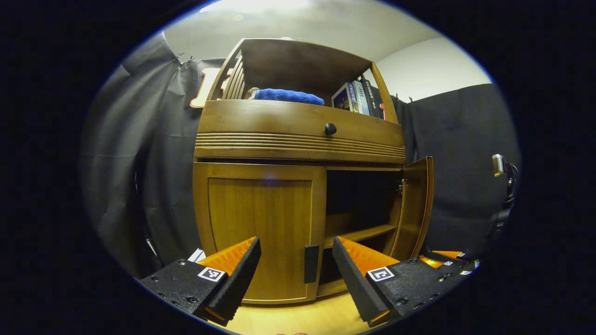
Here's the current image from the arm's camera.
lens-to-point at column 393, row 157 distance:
33.9 cm
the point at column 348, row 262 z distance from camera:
9.0 cm
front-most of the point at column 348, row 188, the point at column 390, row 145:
the point at column 390, row 145
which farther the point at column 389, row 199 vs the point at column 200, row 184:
the point at column 389, row 199
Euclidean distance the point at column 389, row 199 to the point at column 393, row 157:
15.9 cm
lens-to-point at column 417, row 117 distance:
70.0 cm
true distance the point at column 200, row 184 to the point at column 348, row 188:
55.2 cm
